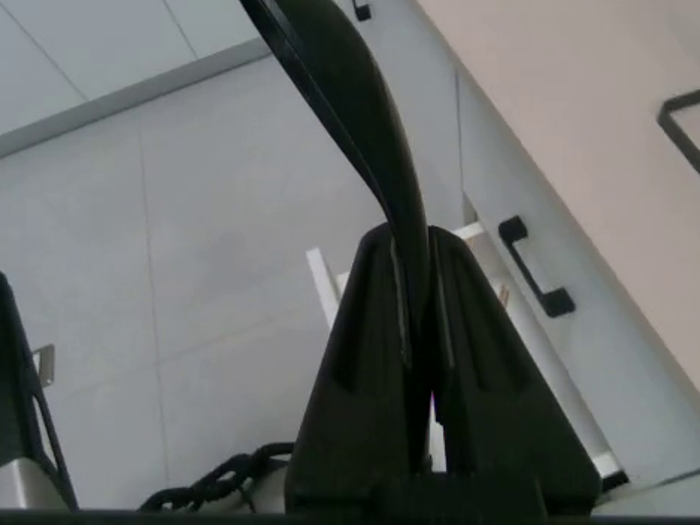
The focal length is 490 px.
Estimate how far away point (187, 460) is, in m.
1.11
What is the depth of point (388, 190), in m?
0.10
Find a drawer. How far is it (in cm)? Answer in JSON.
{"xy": [664, 445], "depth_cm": 33.7}
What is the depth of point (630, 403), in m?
0.37
